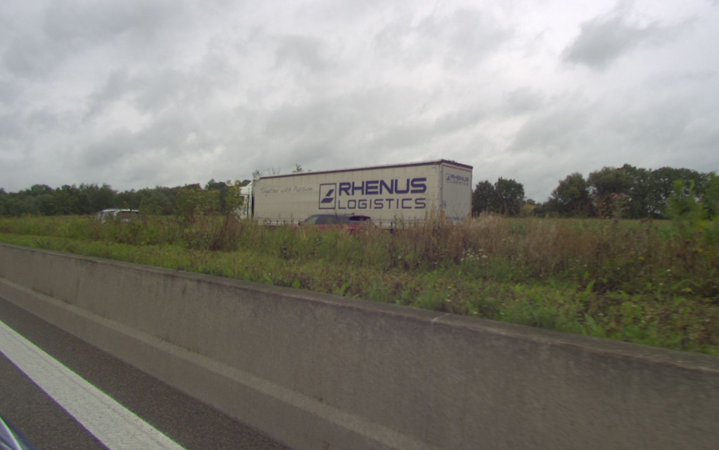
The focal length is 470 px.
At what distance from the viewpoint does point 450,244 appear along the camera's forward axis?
17.2ft

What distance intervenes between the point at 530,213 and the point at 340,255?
2.35 m

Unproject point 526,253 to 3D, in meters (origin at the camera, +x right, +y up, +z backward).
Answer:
(1.74, -0.29, -4.78)

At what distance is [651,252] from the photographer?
10.9 ft

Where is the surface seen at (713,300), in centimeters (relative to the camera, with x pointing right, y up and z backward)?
(221, -46, -283)

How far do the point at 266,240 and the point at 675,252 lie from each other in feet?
16.1

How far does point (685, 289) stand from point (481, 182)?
15.8m

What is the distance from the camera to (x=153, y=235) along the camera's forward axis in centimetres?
899

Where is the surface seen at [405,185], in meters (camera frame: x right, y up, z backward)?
(2.06, 1.69, -20.39)

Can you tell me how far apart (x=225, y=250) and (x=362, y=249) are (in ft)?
7.45

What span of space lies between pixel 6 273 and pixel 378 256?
764cm

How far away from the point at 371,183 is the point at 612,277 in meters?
18.4

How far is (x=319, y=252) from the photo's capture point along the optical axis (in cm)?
612

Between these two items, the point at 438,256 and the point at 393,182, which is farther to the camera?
the point at 393,182

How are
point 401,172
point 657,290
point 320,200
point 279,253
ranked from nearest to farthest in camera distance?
point 657,290 → point 279,253 → point 401,172 → point 320,200

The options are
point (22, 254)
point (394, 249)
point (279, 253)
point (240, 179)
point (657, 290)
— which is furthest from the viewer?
point (22, 254)

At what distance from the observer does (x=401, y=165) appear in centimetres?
2065

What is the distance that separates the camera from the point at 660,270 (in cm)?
324

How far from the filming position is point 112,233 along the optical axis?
34.9 feet

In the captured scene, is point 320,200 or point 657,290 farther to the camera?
point 320,200

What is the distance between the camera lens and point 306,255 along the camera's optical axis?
6.06 m

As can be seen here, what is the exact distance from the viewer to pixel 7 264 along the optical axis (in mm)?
8992
